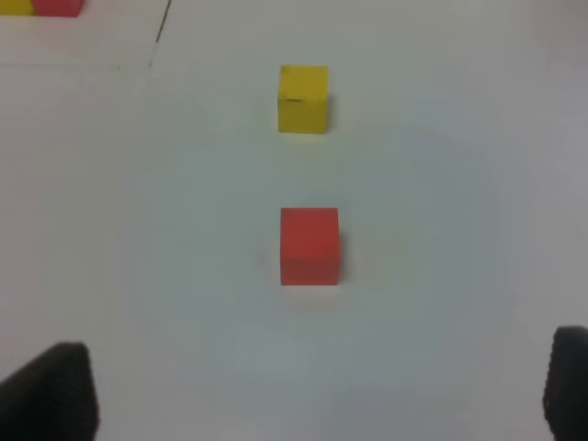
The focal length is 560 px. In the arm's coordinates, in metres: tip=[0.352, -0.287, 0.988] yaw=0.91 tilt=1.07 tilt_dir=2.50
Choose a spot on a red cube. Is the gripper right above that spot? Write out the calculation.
Red cube: at (309, 246)
Going straight down, the gripper lands: below the picture
Error right in the picture ≈ 0.008 m
Error up in the picture ≈ 0.164 m
Picture right, in the arm's axes = (cos(yaw), sin(yaw)) = (cos(0.91), sin(0.91)) = (0.614, 0.790)
Picture up, in the arm's axes = (-sin(yaw), cos(yaw)) = (-0.790, 0.614)
Move = error right × picture right + error up × picture up = 0.008 × (0.614, 0.790) + 0.164 × (-0.790, 0.614) = (-0.125, 0.107) m
Goal = tip + move = (0.352, -0.287) + (-0.125, 0.107) = (0.227, -0.180) m
Distance to move = √((-0.125)² + 0.107²) = 0.165 m
Lined up (within 0.02 m)? 0.165 ≥ 0.02, so no
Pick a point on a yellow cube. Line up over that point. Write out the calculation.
Yellow cube: at (303, 98)
Going straight down, the gripper lands: below the picture
Error right in the picture ≈ 0.008 m
Error up in the picture ≈ 0.304 m
Picture right, in the arm's axes = (cos(yaw), sin(yaw)) = (cos(0.91), sin(0.91)) = (0.614, 0.790)
Picture up, in the arm's axes = (-sin(yaw), cos(yaw)) = (-0.790, 0.614)
Move = error right × picture right + error up × picture up = 0.008 × (0.614, 0.790) + 0.304 × (-0.790, 0.614) = (-0.235, 0.193) m
Goal = tip + move = (0.352, -0.287) + (-0.235, 0.193) = (0.117, -0.094) m
Distance to move = √((-0.235)² + 0.193²) = 0.304 m
Lined up to begin with (within 0.02 m)? 0.304 ≥ 0.02, so no
